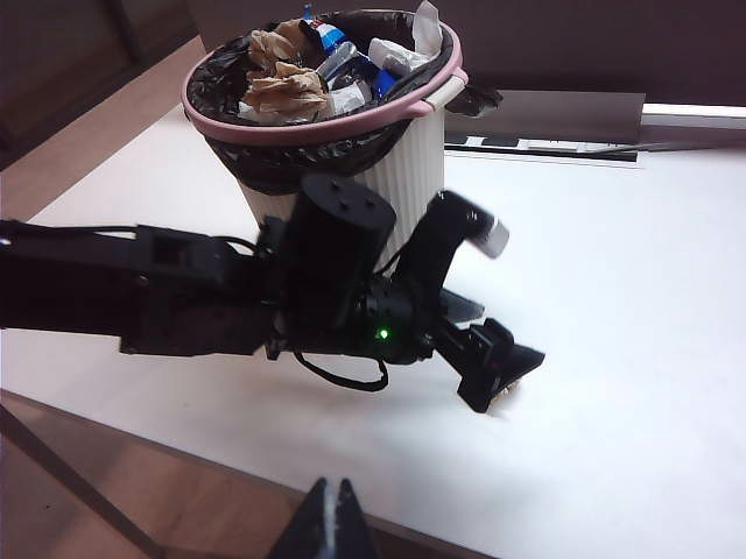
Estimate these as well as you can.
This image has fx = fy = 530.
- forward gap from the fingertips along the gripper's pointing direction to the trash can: 34.2cm
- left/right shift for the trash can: right by 1.6cm
